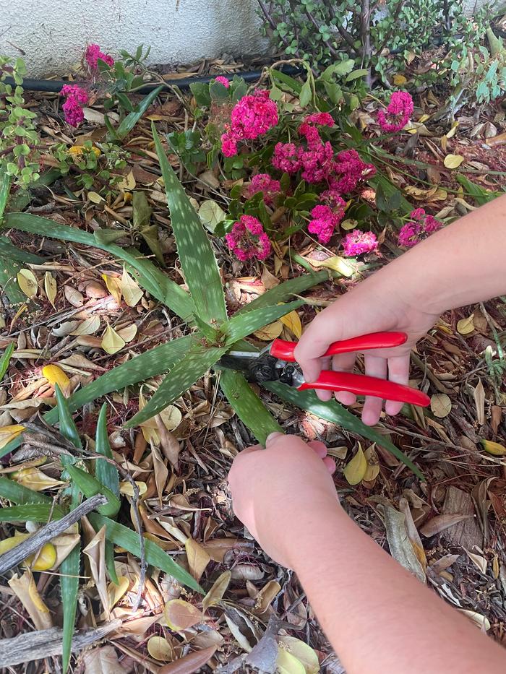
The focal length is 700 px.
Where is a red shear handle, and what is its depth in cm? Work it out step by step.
Pixel: (344, 345)
Opposite edges: (270, 352), (406, 338)
Apparent size = √((406 - 270)² + (352 - 338)²) = 137 px
True size ≈ 12.2 cm
Depth = focal length · true size / apparent size = 700 · 12.2 / 137 = 62.3 cm
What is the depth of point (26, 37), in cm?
90.8
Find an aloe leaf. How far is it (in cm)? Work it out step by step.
Pixel: (193, 246)
Opposite edges: (152, 123), (217, 324)
Apparent size = √((217 - 152)² + (324 - 123)²) = 211 px
True size ≈ 21.7 cm
Depth = focal length · true size / apparent size = 700 · 21.7 / 211 = 72.0 cm
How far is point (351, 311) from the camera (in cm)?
62.3
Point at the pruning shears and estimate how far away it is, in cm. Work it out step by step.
Pixel: (327, 380)
Opposite edges: (222, 358), (429, 397)
Apparent size = √((429 - 222)² + (397 - 358)²) = 211 px
True size ≈ 19.7 cm
Depth = focal length · true size / apparent size = 700 · 19.7 / 211 = 65.4 cm
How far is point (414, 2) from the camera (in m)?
0.957
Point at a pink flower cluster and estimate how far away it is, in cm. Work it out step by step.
Pixel: (249, 121)
Opposite edges: (222, 152), (269, 98)
Apparent size = √((269 - 222)² + (152 - 98)²) = 72 px
True size ≈ 7.7 cm
Depth = focal length · true size / apparent size = 700 · 7.7 / 72 = 74.9 cm
